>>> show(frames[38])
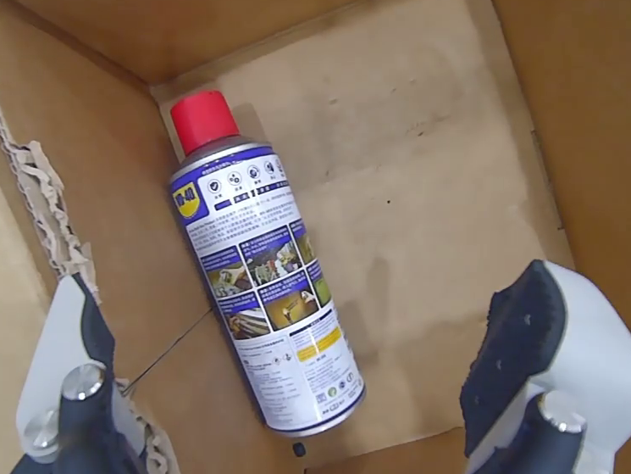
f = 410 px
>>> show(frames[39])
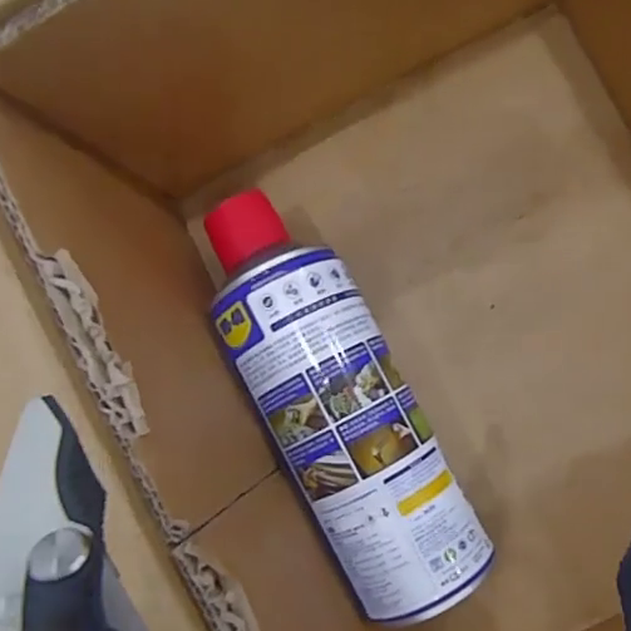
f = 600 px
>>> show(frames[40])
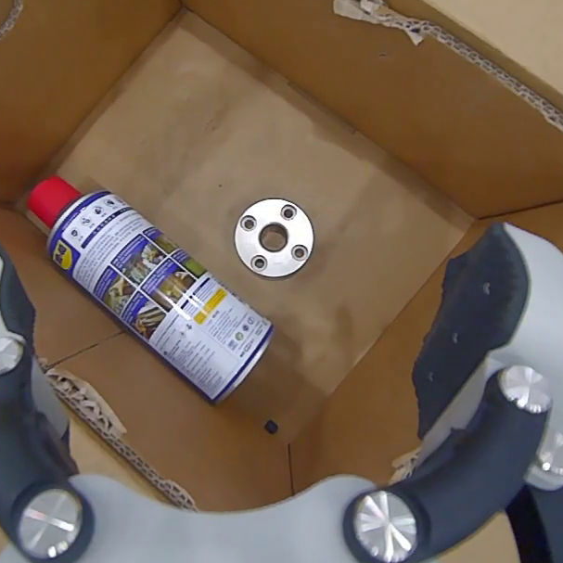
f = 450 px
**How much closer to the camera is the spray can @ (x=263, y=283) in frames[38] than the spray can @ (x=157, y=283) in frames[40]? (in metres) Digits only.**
0.074

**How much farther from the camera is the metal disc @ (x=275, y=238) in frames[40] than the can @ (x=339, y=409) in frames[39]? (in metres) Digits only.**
0.093

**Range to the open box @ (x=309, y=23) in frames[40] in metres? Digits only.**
0.253

